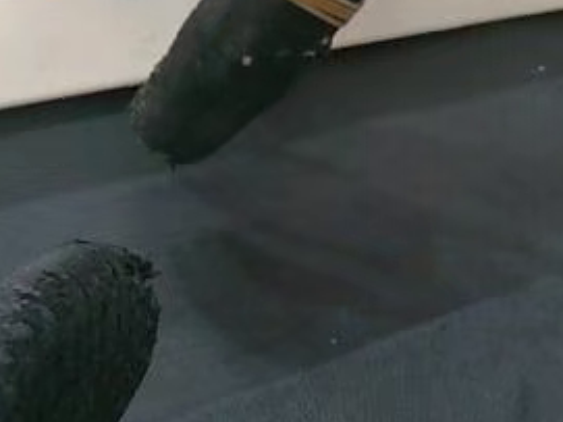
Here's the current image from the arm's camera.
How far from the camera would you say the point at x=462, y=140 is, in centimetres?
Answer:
Depth: 28.5 cm.
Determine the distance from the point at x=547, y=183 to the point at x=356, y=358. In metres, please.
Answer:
Roughly 0.101 m.
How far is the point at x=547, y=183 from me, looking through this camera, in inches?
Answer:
Roughly 10.7 in.
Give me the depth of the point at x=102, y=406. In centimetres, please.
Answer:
8.9 cm, roughly.
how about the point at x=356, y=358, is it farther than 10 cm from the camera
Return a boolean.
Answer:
True
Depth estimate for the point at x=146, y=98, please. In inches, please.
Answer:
Its depth is about 8.8 in.
